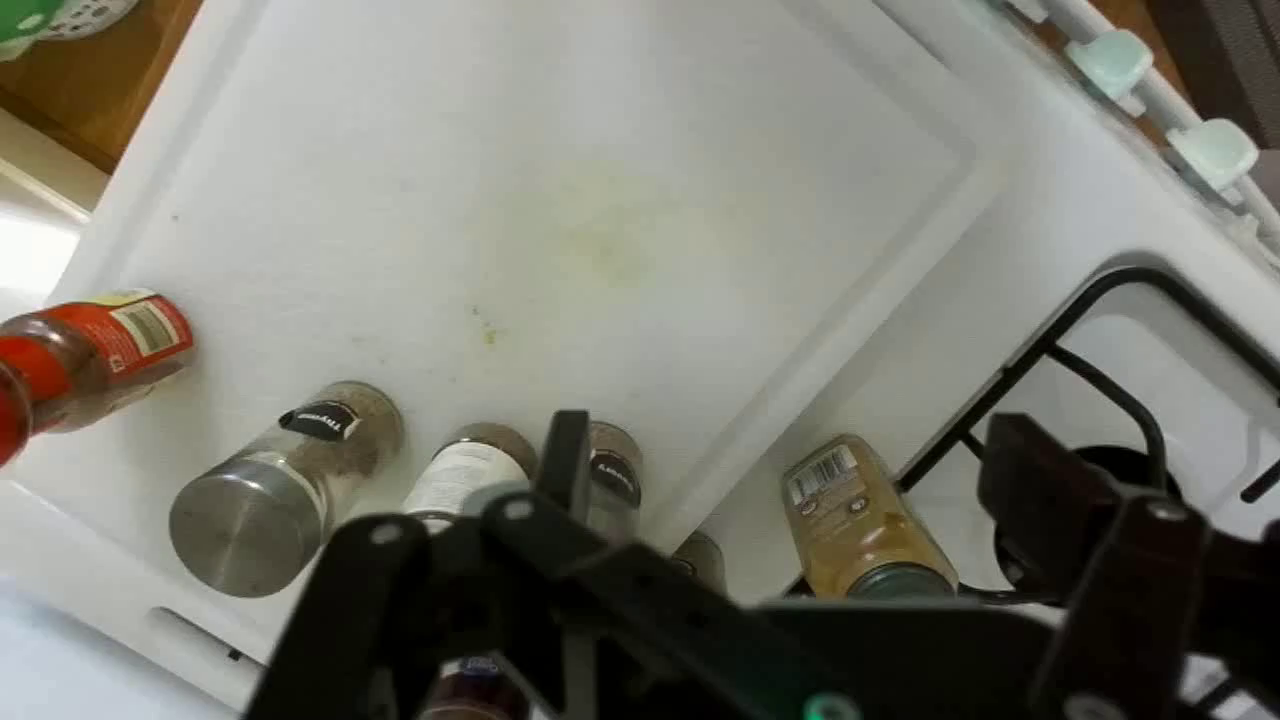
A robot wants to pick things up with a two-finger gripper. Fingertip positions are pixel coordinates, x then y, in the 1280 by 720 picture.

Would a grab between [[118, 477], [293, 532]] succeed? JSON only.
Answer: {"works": false, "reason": "finger_hits_object"}

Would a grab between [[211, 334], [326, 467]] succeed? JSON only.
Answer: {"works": false, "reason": "finger_hits_object"}

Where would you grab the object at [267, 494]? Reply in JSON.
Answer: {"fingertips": [[206, 428], [352, 557]]}

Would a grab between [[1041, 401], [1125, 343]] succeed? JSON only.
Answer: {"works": true}

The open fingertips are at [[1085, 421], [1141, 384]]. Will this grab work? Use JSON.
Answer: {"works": true}

